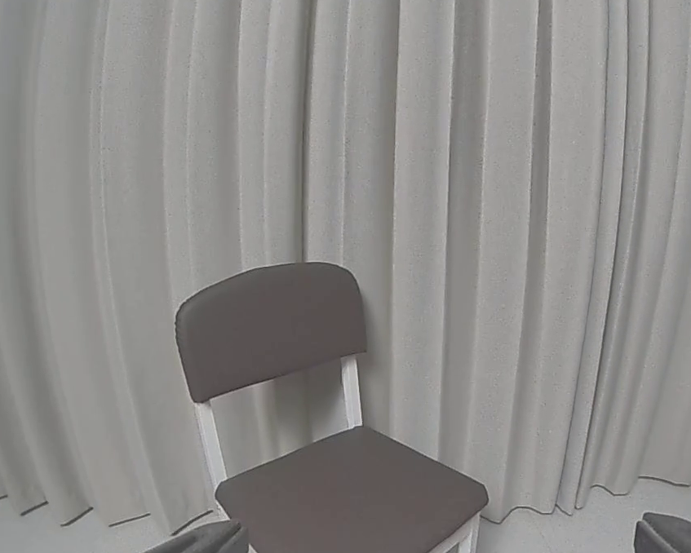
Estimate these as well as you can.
How far is the spot at x=459, y=77 from the spot at x=628, y=214, in inches? -> 21.4 in
distance camera the spot at x=628, y=214
Answer in inches. -> 35.8 in
How much further from the lens than the spot at x=243, y=351 is the spot at x=459, y=77, in inches? -> 5.3 in
The spot at x=635, y=405 is how far from the camera, in inches? -> 40.4 in
Taking 20 in as the threshold, is the spot at x=546, y=251 beyond it from the camera? -> yes
